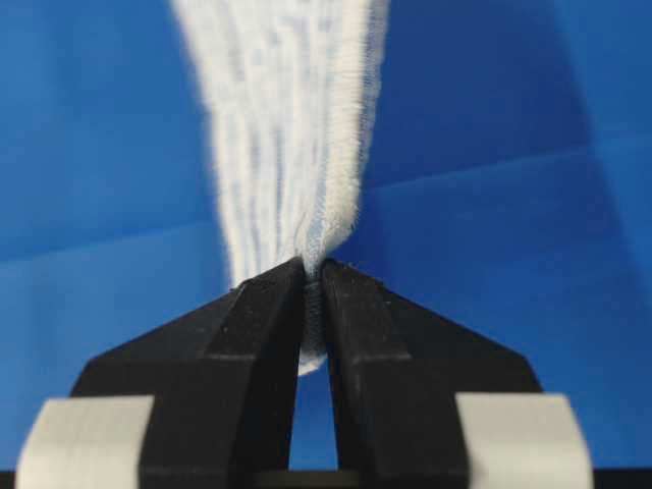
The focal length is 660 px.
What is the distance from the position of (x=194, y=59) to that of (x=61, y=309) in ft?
0.449

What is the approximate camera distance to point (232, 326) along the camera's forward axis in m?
0.100

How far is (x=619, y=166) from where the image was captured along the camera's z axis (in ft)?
0.942

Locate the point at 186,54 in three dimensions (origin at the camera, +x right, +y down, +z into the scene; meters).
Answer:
(-0.068, -0.100, 0.333)

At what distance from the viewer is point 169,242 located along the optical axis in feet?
1.016

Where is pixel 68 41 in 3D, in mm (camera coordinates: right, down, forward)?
(-133, -112, 347)

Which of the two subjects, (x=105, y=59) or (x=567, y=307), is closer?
(x=567, y=307)

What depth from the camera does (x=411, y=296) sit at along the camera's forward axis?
28.8 centimetres

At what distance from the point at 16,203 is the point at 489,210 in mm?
228

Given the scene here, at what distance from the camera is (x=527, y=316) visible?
0.910ft

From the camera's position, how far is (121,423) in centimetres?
7.1

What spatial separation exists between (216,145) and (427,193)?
0.102m

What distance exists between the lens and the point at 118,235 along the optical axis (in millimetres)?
315

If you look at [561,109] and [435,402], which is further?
[561,109]

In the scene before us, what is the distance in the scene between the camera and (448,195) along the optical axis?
0.972 feet

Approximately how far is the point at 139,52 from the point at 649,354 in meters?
0.277

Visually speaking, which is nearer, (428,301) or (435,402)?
(435,402)
